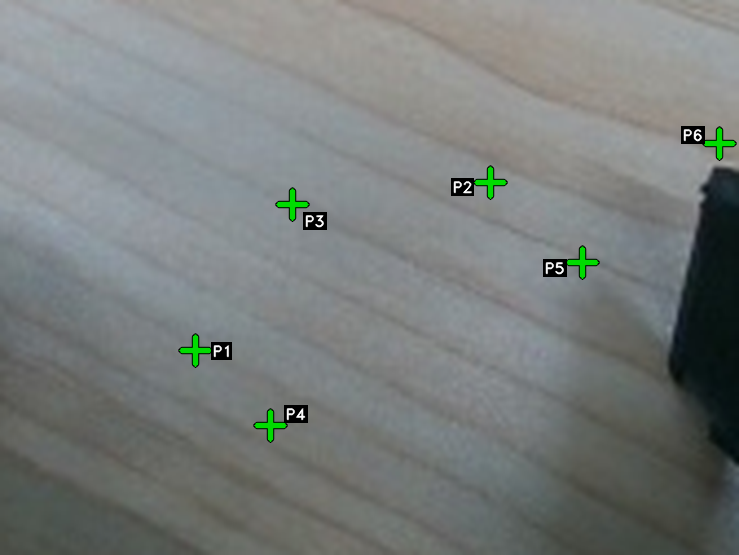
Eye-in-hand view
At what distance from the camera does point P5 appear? 12.5 cm
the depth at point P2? 12.8 cm
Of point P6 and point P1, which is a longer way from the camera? point P6
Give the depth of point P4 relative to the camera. 11.0 cm
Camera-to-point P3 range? 12.2 cm
